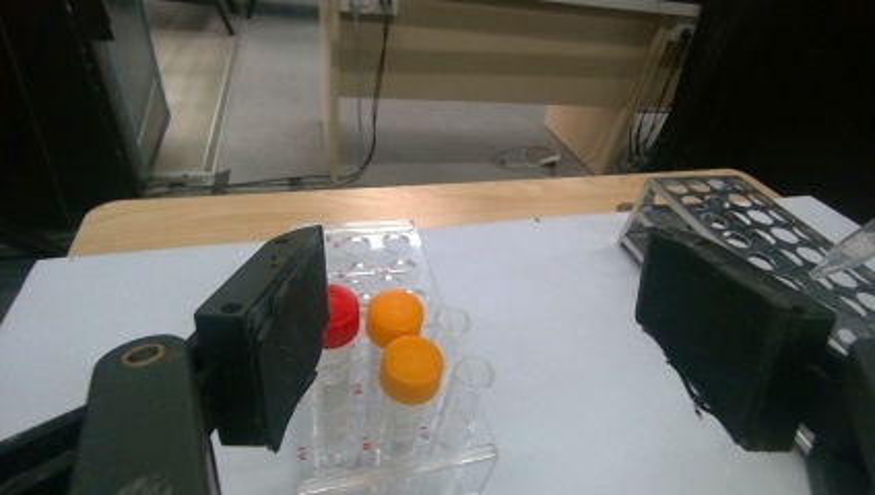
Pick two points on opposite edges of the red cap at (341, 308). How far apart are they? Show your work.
Actual size ≈ 2.0 cm
Endpoints: (341, 287), (341, 345)
Apparent size = 345 − 287 = 58 px
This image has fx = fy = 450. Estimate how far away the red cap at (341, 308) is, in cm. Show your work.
Distance = focal length × actual size / apparent size = 450 × 2.0 / 58 = 15.5 cm
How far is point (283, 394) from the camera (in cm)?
7.4
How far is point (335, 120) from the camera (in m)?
1.568
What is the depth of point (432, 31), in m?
1.397
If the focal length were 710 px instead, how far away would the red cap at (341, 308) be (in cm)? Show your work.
Distance = focal length × actual size / apparent size = 710 × 2.0 / 58 = 24.5 cm
